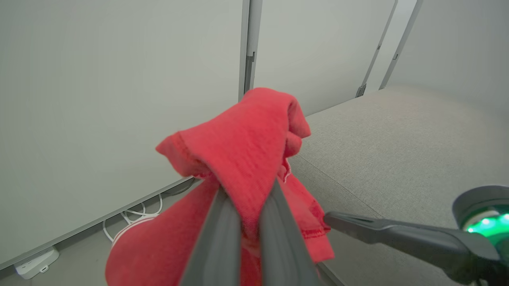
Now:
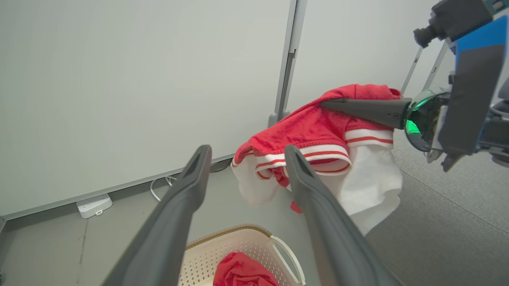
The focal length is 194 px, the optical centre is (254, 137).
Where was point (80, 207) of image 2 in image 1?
[19, 268]
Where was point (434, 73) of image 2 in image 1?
[395, 60]
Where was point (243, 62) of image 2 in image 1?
[192, 75]
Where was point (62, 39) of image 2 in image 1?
out of view
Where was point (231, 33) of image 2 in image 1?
[171, 44]
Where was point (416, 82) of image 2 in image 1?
[379, 69]
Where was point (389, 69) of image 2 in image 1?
[353, 60]
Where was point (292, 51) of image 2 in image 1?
[251, 54]
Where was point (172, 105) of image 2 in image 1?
[108, 138]
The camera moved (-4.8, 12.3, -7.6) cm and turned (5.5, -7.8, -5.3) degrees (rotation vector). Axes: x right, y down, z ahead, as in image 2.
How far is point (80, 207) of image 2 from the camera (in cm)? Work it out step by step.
Same point in image 1: (19, 268)
Lens distortion: too large to triangulate
Depth by eye: about 60.2 cm
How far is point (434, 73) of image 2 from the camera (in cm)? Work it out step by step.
Same point in image 1: (395, 60)
Lens distortion: too large to triangulate
Depth by eye: about 119.0 cm
